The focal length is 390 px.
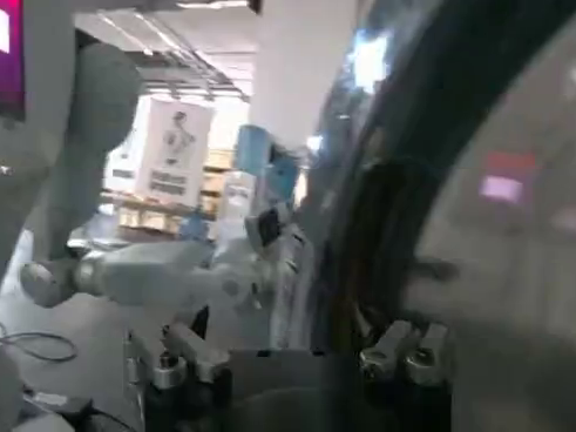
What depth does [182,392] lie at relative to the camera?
0.422 feet

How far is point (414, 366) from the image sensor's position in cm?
13.7

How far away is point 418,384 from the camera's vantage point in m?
0.136

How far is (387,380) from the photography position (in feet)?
0.456

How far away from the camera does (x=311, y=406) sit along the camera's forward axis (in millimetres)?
125

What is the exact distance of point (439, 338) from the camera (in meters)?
0.150

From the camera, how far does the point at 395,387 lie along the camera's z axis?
0.136 metres

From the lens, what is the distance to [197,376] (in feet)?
0.447

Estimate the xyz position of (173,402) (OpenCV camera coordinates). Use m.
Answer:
(-0.038, 0.061, 0.124)

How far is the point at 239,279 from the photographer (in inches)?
20.06
